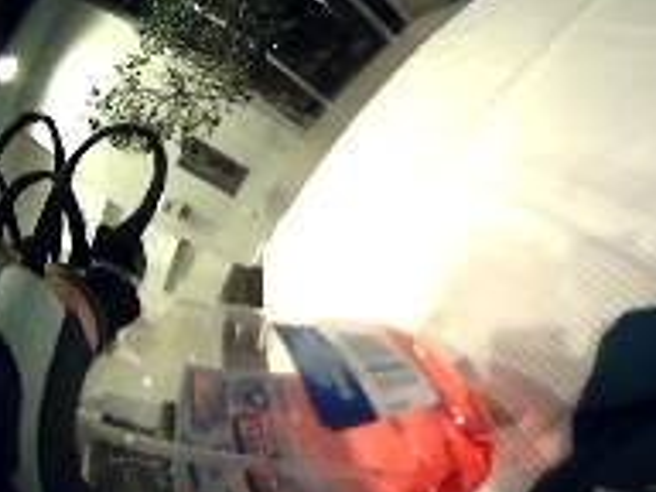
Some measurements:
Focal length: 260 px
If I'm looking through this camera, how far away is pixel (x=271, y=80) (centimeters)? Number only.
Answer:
95.0
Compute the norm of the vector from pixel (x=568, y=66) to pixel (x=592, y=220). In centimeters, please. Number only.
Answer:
16.7
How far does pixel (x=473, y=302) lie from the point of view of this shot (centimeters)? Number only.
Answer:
15.1
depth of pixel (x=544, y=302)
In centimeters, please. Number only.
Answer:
10.9
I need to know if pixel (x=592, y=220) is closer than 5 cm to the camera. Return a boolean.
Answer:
false
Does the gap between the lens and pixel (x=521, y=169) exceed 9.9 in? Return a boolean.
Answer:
false
